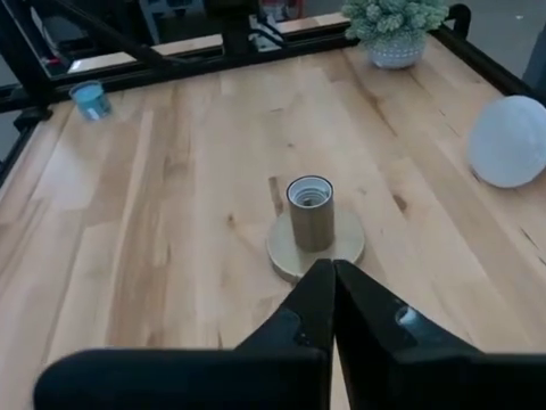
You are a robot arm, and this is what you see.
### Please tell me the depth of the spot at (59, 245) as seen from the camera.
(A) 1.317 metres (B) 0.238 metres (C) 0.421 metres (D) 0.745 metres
(C)

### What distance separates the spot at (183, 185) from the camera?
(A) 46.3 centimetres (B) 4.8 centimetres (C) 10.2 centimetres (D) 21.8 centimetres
(A)

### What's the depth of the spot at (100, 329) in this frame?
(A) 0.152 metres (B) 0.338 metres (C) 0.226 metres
(B)

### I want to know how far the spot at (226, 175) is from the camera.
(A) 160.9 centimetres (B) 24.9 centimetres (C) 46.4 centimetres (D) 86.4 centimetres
(C)

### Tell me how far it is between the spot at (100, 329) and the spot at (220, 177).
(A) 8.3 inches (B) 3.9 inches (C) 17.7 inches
(A)

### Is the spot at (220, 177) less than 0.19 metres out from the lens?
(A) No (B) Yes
(A)

